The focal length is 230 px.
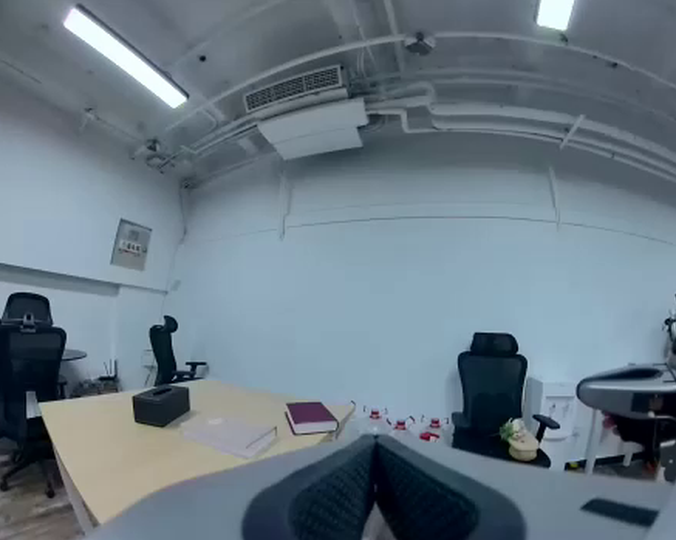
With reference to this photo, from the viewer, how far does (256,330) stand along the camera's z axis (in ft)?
7.49

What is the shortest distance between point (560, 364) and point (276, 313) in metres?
2.56

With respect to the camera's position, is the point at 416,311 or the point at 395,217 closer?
the point at 416,311

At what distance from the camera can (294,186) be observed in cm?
258.4

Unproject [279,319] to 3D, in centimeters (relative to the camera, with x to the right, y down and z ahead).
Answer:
(-57.6, 46.6, 221.1)

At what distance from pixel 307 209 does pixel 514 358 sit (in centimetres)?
228.4

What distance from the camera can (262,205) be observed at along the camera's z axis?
105.28 inches

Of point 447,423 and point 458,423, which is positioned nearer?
point 458,423

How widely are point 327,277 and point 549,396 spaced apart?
1993 mm

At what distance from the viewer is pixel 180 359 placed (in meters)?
2.65

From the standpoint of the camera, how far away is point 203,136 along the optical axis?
248.2 cm

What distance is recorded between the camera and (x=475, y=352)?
137.9 cm

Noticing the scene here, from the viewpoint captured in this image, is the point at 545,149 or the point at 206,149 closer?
the point at 545,149

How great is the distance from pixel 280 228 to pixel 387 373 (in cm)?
177.1

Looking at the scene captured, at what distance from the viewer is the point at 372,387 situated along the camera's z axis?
5.645 feet

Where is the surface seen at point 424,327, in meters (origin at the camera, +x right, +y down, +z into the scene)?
(0.680, 0.438, 1.704)

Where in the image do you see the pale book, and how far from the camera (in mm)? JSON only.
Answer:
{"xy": [231, 434], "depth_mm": 565}

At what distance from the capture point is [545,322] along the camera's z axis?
135.8 cm

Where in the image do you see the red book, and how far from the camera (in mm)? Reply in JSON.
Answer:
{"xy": [310, 418], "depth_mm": 708}
